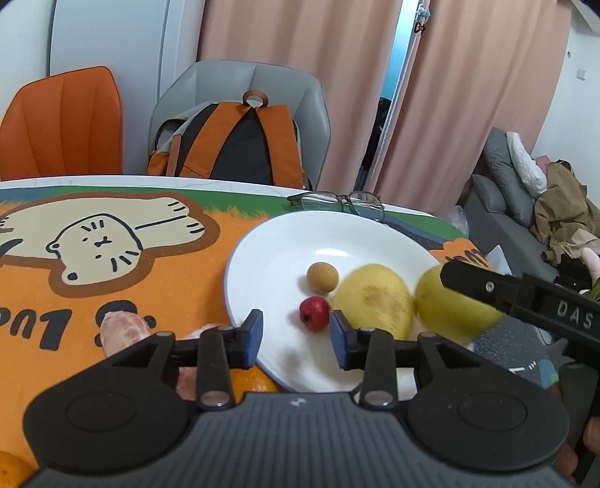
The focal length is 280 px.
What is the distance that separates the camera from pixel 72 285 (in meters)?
0.189

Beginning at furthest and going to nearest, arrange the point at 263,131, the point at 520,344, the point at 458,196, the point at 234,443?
the point at 458,196, the point at 263,131, the point at 520,344, the point at 234,443

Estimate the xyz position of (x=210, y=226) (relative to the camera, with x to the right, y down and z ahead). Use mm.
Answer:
(-94, -27, 293)

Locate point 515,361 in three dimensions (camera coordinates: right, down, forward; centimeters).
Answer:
(23.9, 12.1, 21.7)

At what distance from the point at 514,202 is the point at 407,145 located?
86.7 cm

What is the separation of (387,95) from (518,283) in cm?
157.5

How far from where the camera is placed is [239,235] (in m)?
0.291

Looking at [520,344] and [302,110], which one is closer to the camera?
[520,344]

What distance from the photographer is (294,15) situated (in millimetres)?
963

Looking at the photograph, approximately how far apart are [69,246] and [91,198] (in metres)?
0.100

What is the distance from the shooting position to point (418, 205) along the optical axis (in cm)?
175.8

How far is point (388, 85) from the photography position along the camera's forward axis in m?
1.292

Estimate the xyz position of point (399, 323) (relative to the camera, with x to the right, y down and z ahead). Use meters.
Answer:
(0.064, 0.045, 0.163)

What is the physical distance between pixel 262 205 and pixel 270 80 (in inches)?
19.68

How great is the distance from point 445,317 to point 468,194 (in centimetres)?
202.7

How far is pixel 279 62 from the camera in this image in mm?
1120

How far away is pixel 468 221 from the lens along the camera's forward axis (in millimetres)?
1674

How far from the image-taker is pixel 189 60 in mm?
891

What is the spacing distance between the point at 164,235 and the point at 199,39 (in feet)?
4.006

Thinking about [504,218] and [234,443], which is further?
[504,218]

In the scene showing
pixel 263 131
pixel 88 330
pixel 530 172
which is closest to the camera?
pixel 88 330

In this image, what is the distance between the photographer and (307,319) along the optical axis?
0.650ft

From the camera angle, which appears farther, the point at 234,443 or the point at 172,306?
the point at 172,306
